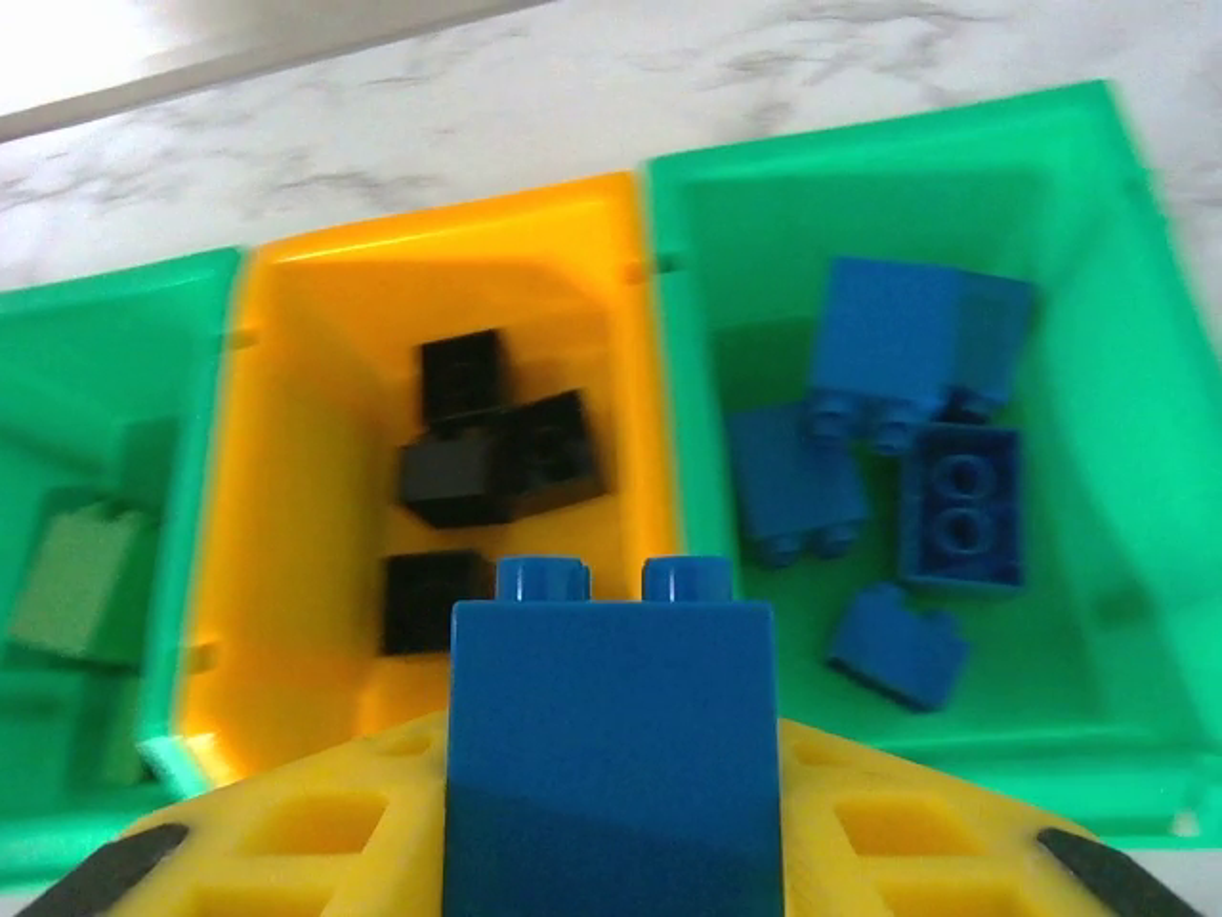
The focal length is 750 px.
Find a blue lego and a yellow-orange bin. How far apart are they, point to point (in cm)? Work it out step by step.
Blue lego: at (613, 746), depth: about 7.2 cm
Yellow-orange bin: at (306, 383), depth: about 22.8 cm
Difference in the image plane: about 10.6 cm
Depth difference = 22.8 - 7.2 = 15.6 cm
Total distance = sqrt(difference in the image plane^2 + depth difference^2) = sqrt(10.6^2 + 15.6^2) = 18.9 cm
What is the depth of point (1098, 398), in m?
0.20
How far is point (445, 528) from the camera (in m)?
0.26
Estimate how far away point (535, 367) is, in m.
0.28
